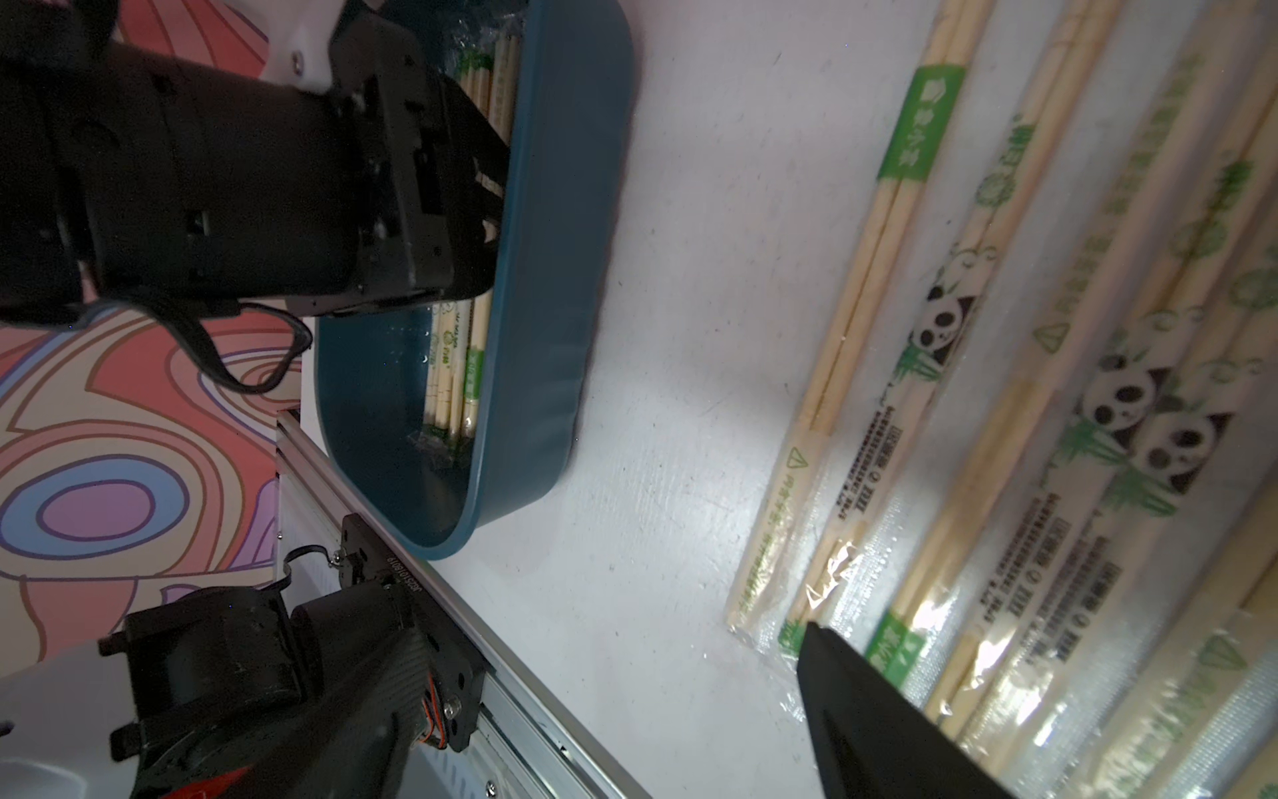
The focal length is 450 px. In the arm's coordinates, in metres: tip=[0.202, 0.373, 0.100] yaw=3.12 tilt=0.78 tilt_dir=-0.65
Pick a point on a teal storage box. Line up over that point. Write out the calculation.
Teal storage box: pixel (432, 503)
Spot straight below the gripper: (773, 544)
Offset right in the picture ≈ -0.157 m
Offset up in the picture ≈ -0.004 m
Picture right, in the arm's axes = (cos(yaw), sin(yaw)) = (cos(3.12), sin(3.12)) = (-1.000, 0.022)
Picture up, in the arm's axes = (-sin(yaw), cos(yaw)) = (-0.022, -1.000)
Move = offset right · picture right + offset up · picture up = -0.157 · (-1.000, 0.022) + (-0.004) · (-0.022, -1.000) = (0.157, 0.001) m
Goal = tip + move = (0.202, 0.373) + (0.157, 0.001) = (0.359, 0.374) m
Distance to move = √(0.157² + 0.001²) = 0.157 m
Already lined up (within 0.02 m)? 0.157 ≥ 0.02, so no
